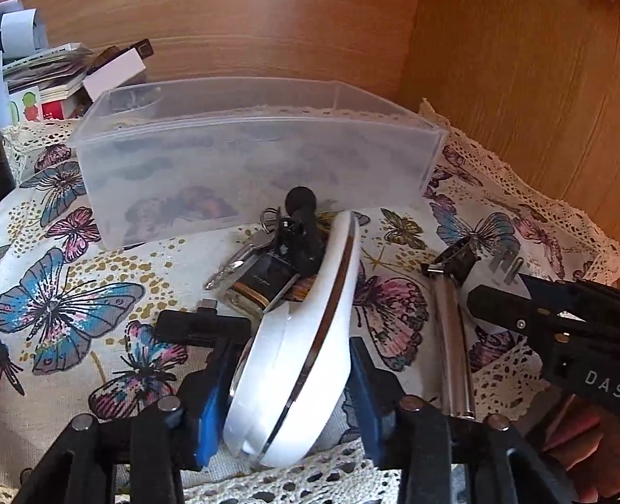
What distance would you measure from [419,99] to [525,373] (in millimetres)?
464

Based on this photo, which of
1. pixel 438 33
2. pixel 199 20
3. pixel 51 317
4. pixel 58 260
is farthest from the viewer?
pixel 438 33

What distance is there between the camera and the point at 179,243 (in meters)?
0.17

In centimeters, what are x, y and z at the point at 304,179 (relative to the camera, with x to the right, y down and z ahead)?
(-0.3, -4.6, 18.9)

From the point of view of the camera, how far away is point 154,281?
0.471 feet

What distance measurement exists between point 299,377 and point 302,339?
12mm

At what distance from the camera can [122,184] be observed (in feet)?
0.43

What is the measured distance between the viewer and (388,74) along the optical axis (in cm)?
46.2

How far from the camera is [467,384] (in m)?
0.11

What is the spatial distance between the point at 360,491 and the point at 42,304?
6.96 inches

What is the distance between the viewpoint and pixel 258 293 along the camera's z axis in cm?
13.9

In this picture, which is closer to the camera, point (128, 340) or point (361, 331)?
point (128, 340)

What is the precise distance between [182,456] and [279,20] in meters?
0.48

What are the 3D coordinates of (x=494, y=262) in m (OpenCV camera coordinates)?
(0.109, 0.005, 0.155)

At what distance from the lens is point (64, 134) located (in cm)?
21.9

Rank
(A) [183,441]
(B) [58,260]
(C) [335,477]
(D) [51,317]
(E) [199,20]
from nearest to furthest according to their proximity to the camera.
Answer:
(A) [183,441] → (C) [335,477] → (D) [51,317] → (B) [58,260] → (E) [199,20]

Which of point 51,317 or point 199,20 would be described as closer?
point 51,317

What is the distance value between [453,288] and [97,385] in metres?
0.19

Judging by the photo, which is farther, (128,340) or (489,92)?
(489,92)

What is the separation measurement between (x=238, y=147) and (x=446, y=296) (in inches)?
5.52

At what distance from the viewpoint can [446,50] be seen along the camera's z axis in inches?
14.48

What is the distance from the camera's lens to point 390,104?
25.2 centimetres

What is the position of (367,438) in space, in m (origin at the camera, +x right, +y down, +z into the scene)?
(0.017, 0.053, 0.074)
